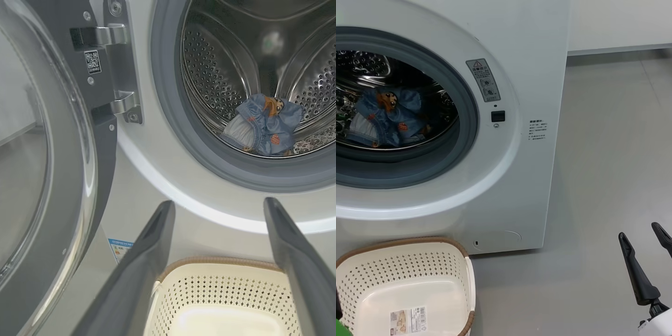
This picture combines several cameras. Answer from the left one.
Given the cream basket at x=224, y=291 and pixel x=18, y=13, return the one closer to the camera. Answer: pixel x=18, y=13
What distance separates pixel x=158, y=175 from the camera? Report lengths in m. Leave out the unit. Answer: 0.359
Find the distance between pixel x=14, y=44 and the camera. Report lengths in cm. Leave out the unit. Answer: 16.9
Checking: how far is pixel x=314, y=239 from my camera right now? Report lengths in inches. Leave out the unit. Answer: 13.1
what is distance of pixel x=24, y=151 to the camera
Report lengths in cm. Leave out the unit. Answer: 20.6
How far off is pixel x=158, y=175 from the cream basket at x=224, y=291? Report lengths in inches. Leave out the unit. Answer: 11.3
